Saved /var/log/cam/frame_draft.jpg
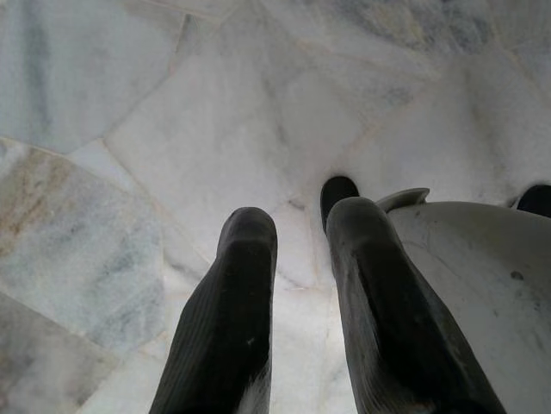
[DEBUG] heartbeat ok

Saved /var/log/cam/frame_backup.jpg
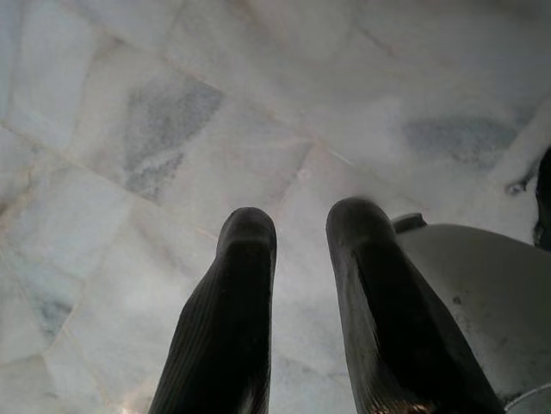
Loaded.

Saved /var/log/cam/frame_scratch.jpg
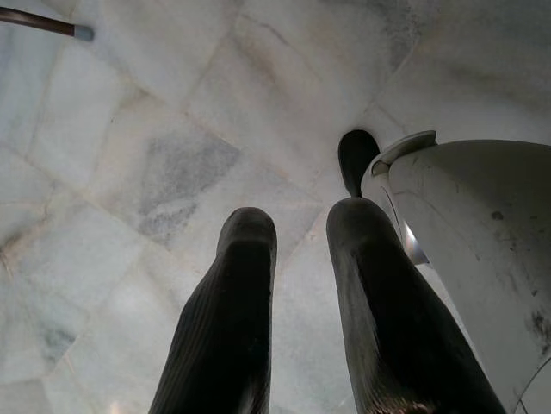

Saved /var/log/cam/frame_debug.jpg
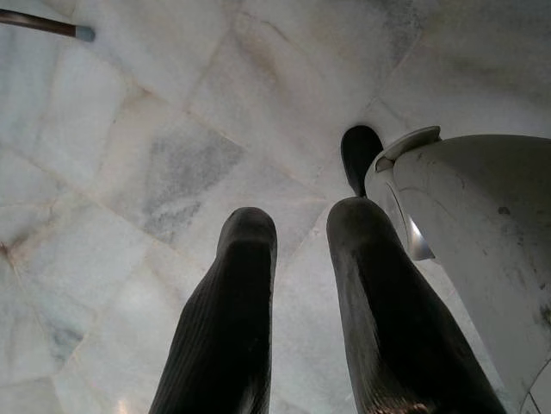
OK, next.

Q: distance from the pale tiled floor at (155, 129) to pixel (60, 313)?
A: roughly 475 mm
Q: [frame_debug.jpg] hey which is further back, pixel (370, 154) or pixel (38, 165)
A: My answer is pixel (38, 165).
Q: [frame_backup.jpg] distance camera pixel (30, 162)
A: Its depth is about 699 mm.
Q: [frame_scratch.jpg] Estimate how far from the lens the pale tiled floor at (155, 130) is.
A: Estimated at 660 mm.
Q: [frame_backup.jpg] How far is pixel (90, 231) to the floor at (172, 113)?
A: 300 mm
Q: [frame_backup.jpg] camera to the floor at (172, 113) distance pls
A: I'd say 636 mm.
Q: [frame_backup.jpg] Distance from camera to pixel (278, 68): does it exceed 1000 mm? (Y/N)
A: N
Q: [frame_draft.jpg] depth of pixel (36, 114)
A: Approximately 662 mm.
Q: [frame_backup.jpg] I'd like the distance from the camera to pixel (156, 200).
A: I'd estimate 671 mm.
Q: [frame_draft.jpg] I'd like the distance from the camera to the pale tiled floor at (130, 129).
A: 647 mm.
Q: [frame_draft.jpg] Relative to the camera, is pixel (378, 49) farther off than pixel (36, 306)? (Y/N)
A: N
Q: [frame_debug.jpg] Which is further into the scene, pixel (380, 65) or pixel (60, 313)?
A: It would be pixel (60, 313).
